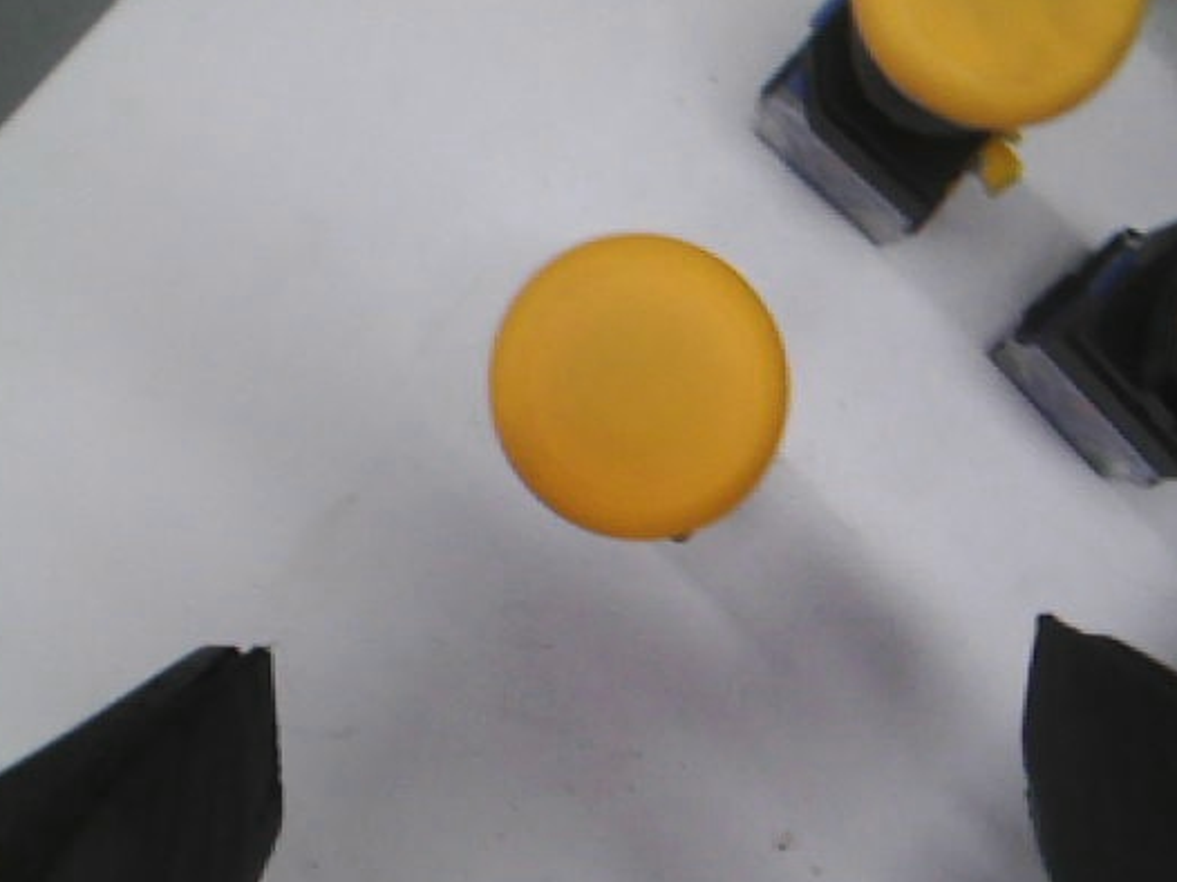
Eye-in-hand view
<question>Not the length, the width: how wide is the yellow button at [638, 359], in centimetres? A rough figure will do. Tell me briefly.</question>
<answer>For the yellow button at [638, 359], the width is 4 cm.</answer>
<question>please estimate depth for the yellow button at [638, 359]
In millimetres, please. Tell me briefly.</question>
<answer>The depth of the yellow button at [638, 359] is 137 mm.</answer>
